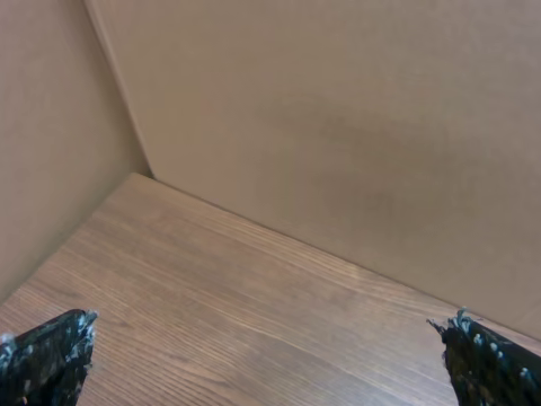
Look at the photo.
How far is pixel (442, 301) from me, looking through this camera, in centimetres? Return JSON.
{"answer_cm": 56.7}

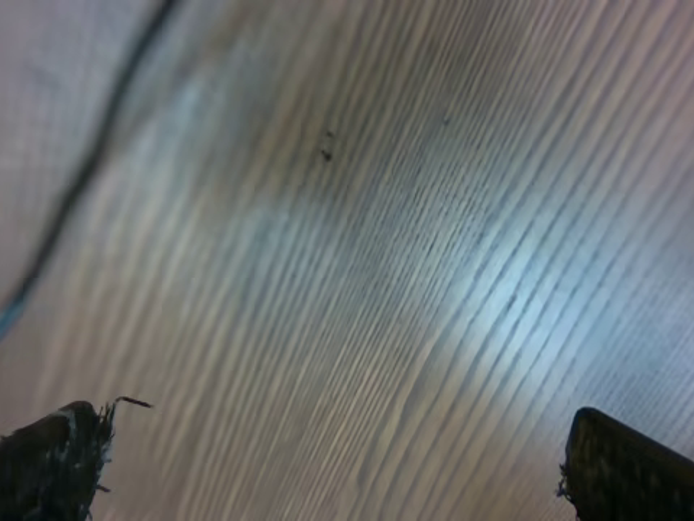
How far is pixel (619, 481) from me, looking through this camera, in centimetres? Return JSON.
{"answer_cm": 8.1}

